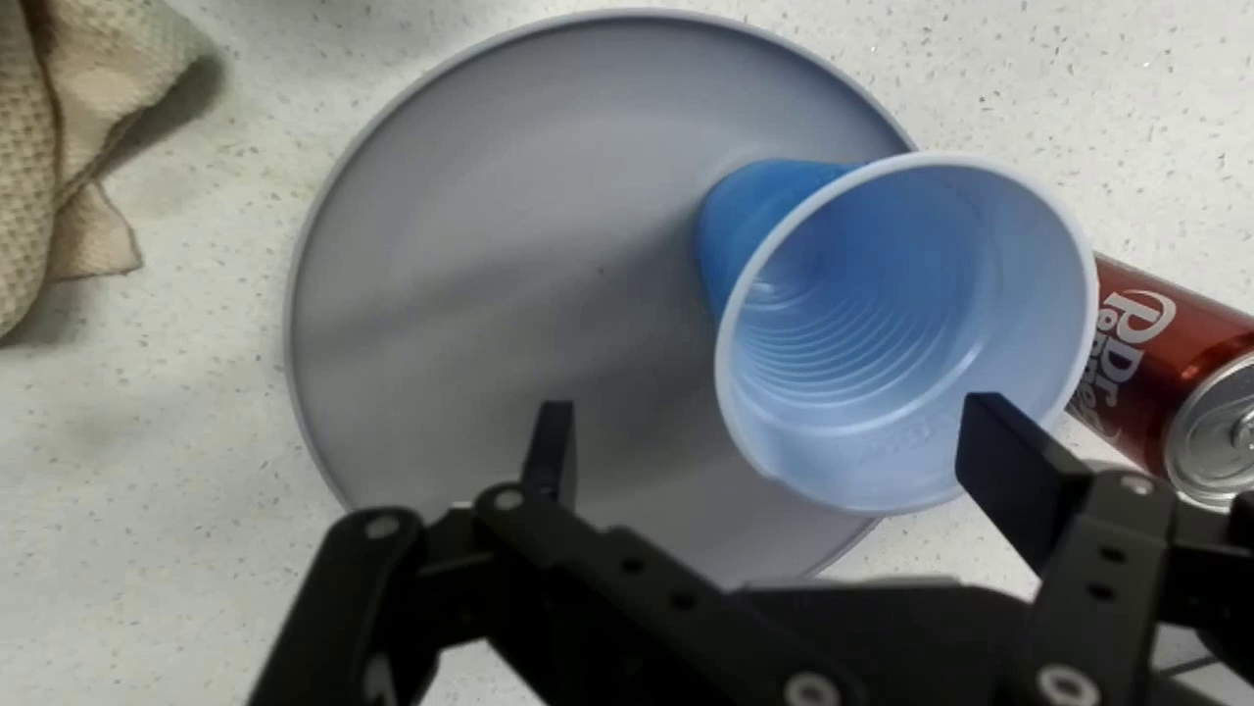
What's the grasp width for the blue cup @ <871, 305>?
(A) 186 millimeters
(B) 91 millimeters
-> B
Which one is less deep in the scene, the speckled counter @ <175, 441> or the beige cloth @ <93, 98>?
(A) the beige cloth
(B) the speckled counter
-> A
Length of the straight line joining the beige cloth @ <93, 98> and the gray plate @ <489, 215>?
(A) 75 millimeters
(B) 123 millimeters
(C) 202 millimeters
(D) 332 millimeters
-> B
